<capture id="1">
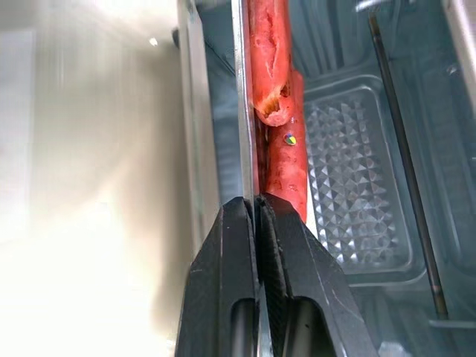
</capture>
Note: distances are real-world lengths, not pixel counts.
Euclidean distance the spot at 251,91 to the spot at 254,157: 1 in.
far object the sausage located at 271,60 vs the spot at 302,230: The sausage located at 271,60.
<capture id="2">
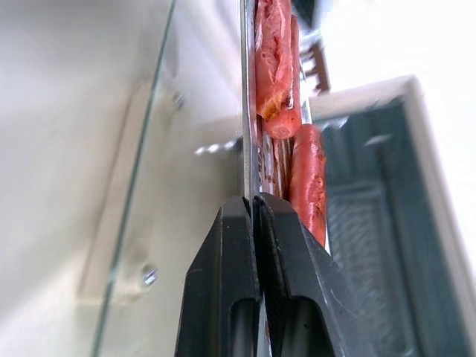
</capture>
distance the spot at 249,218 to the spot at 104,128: 6 in.
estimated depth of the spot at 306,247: 3 in.
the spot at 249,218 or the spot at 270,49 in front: The spot at 249,218.
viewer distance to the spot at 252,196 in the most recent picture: 4 in.
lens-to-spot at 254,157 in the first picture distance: 4 in.
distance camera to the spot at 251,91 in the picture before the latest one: 4 in.
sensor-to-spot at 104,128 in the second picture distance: 7 in.
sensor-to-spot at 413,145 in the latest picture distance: 9 in.
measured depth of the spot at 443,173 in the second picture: 8 in.
